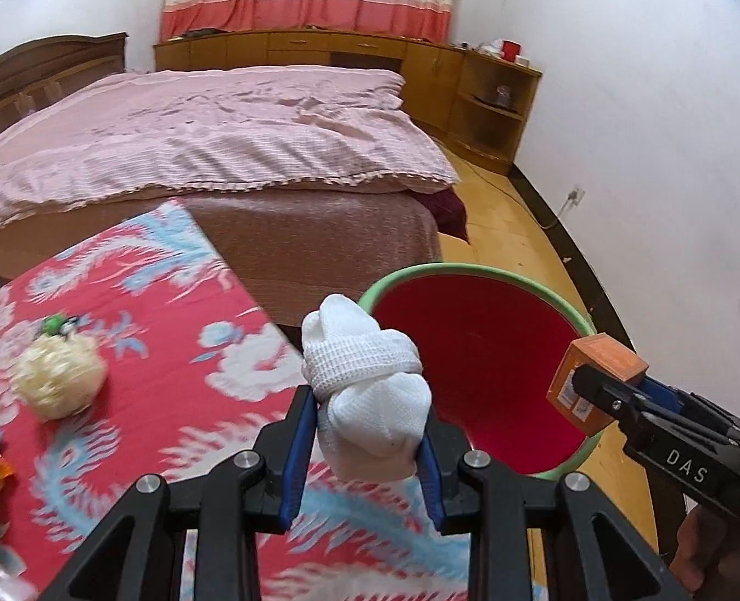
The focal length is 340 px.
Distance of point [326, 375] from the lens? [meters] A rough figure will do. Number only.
0.10
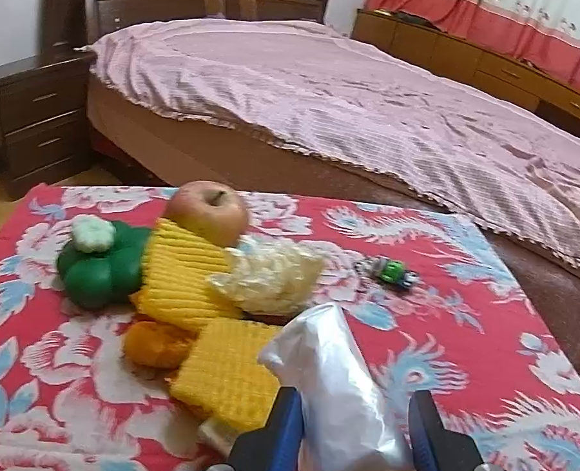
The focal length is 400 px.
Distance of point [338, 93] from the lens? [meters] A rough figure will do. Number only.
1.24
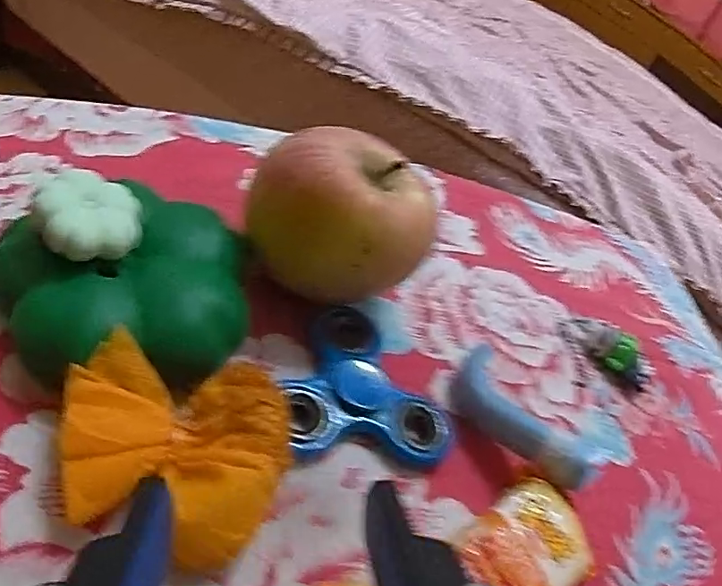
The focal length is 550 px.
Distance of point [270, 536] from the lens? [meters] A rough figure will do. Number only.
0.15
